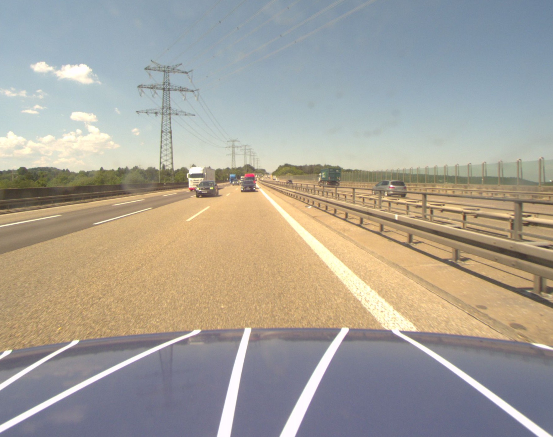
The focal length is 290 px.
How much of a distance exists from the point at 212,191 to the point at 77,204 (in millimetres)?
11172

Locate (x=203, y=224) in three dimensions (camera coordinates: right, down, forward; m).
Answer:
(-2.85, 0.22, 10.79)

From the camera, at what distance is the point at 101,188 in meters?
28.5

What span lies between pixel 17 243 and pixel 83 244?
7.89 feet

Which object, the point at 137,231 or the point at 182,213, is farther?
the point at 182,213

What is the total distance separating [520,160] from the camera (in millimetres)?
28686

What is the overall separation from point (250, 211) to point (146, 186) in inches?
1260

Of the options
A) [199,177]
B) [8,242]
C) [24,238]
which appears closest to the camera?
[8,242]

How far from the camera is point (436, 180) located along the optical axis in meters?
40.7

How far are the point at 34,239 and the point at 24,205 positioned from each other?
12811mm

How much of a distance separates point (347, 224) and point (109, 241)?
7.56 m

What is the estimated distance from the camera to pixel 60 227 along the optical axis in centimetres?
1081

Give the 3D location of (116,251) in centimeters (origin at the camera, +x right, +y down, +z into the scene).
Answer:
(-403, 83, 693)

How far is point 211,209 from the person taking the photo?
1649 cm

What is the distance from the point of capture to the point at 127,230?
9.83 meters

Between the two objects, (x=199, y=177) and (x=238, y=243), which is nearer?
(x=238, y=243)

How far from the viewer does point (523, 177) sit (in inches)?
1121

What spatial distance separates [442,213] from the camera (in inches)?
338

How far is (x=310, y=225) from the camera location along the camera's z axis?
10495 millimetres

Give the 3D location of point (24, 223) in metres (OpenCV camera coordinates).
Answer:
(-11.54, 0.27, 12.06)

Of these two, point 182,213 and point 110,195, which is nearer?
point 182,213

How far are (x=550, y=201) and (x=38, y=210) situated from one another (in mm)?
38166

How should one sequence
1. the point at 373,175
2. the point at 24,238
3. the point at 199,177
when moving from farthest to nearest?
the point at 373,175 → the point at 199,177 → the point at 24,238
